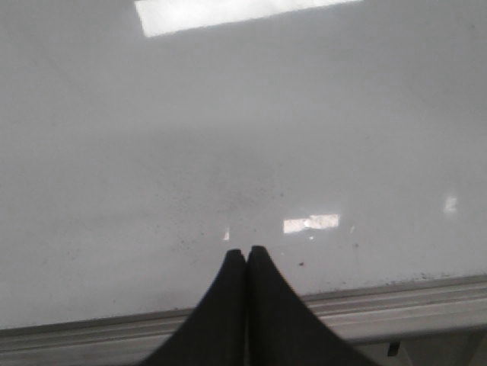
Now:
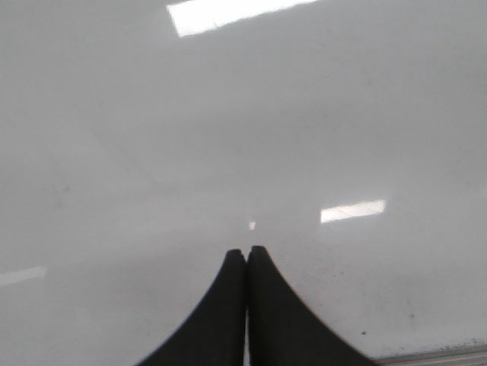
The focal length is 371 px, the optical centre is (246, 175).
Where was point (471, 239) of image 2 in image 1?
[426, 163]
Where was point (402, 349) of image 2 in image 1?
[343, 284]
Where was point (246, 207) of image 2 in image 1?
[178, 116]
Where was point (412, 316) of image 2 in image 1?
[357, 247]
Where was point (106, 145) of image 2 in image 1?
[15, 32]
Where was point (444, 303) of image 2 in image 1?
[392, 234]
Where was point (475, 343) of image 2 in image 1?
[424, 278]
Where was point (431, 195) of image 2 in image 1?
[386, 113]
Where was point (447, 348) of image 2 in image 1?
[393, 283]
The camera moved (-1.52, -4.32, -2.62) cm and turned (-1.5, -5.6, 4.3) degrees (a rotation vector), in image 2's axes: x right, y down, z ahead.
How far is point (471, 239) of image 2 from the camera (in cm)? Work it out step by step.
Match in image 1: (426, 163)
Lens distortion: small
Without the rotation = (426, 163) rotated by (1.5, 5.6, -4.3) degrees = (472, 137)
Disparity in y = 137 - 239 = -102 px
Pixels from centre = 137 - 175 = -38 px
Depth = (focal length · move down - pixels from centre · move ahead) / disparity = (371 · (-4.32) - (-38) · (-2.62)) / (-102) = (-1602.72 - 99.56) / (-102) = -1702.28 / (-102) = 16.7 cm
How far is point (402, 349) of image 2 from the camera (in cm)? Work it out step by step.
Match in image 1: (343, 284)
Lens distortion: small
Without the rotation = (343, 284) rotated by (1.5, 5.6, -4.3) degrees = (390, 268)
Disparity in y = 268 - 349 = -81 px
Pixels from centre = 268 - 175 = 93 px
Depth = (focal length · move down - pixels from centre · move ahead) / disparity = (371 · (-4.32) - 93 · (-2.62)) / (-81) = (-1602.72 - (-243.66)) / (-81) = -1359.06 / (-81) = 16.8 cm
